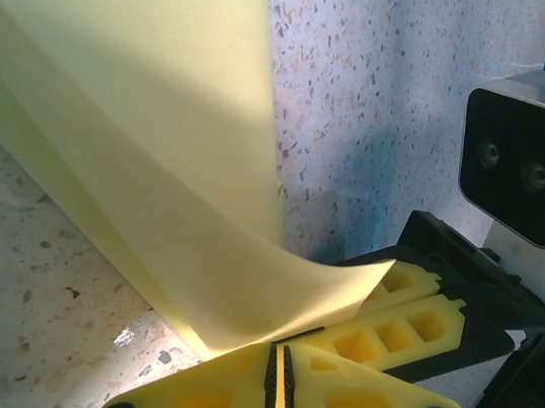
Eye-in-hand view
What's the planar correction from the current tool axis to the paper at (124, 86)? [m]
left by 0.030, up by 0.061
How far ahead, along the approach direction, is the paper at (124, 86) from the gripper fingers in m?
0.008
